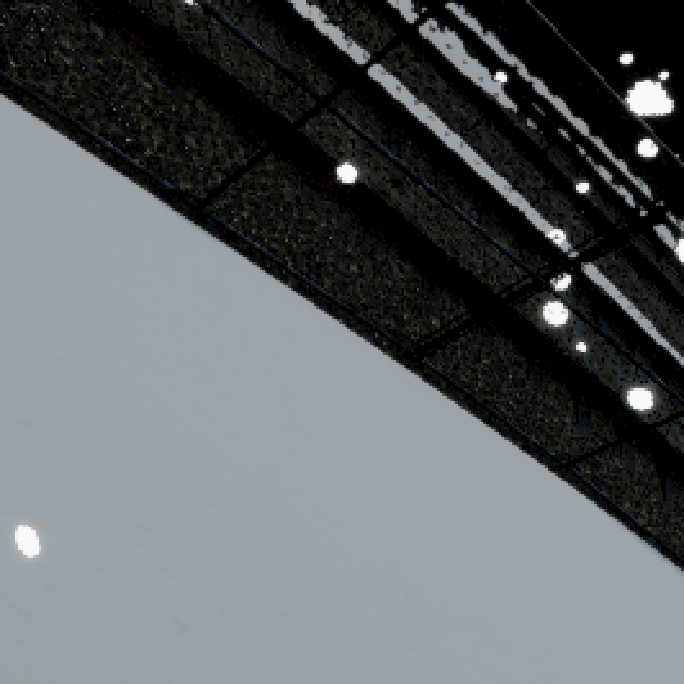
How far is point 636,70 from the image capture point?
20.5m

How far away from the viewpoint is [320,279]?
554cm

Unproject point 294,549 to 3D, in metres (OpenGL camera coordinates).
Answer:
(-0.25, -0.93, -4.03)

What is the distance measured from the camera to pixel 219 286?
183 inches

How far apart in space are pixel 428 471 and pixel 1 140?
3.25m

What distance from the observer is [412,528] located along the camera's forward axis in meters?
4.94

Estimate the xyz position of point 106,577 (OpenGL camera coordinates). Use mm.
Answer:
(-905, -879, -3172)

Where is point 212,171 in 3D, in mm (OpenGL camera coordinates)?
(-820, 1086, -5057)

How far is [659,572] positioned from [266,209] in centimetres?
457

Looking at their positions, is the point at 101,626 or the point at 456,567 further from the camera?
the point at 456,567

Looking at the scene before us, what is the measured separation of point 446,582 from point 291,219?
2348 millimetres

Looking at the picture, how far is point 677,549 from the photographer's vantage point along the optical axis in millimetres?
8186

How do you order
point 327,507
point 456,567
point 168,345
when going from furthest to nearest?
point 456,567
point 327,507
point 168,345

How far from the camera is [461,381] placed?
21.2 feet

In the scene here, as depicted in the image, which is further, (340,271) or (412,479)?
(340,271)

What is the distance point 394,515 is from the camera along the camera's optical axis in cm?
485

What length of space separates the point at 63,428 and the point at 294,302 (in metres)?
2.25

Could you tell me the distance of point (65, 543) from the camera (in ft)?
10.0

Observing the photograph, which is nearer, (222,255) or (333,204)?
(222,255)

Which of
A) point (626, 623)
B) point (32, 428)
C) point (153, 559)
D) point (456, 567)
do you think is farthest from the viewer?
point (626, 623)

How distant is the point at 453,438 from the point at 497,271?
2.78m

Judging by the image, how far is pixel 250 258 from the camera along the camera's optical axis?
5.04m

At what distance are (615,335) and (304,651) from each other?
739 cm
